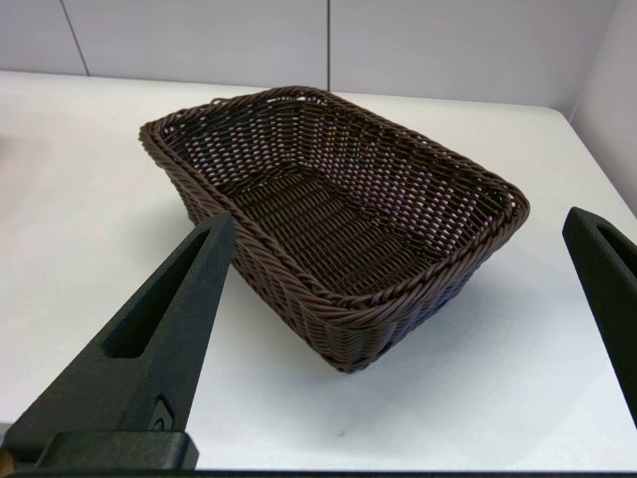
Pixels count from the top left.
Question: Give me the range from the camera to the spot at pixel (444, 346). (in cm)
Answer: approximately 29.7 cm

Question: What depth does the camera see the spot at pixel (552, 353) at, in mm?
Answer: approximately 288 mm

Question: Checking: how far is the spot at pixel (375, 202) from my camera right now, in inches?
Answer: approximately 15.9 in

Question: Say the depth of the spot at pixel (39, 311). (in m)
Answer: approximately 0.337 m

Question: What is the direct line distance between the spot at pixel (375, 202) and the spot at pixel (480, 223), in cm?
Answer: approximately 11.4 cm

